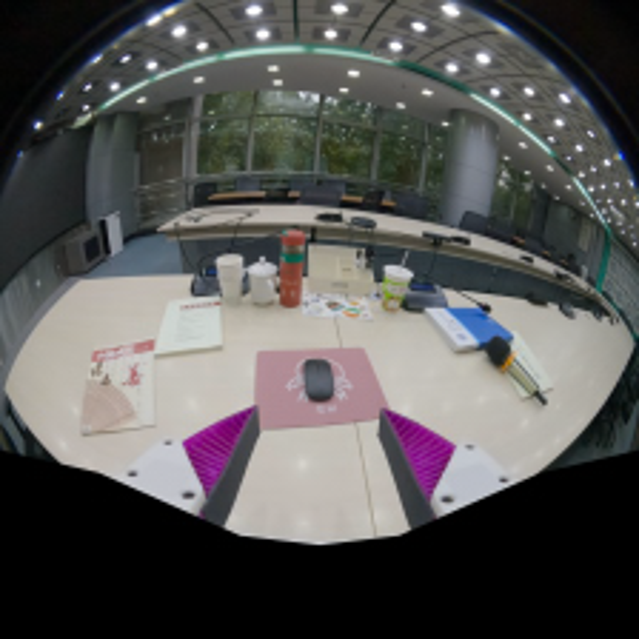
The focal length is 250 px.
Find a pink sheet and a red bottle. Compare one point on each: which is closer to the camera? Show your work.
Pink sheet: at (280, 395), depth ≈ 47.0 cm
Red bottle: at (292, 263), depth ≈ 67.2 cm
Compare the depths: 47.0 < 67.2
Answer: pink sheet
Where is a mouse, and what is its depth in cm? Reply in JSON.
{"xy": [318, 375], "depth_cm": 50.4}
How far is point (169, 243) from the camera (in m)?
3.537
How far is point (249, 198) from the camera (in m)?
3.190
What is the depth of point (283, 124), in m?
3.871
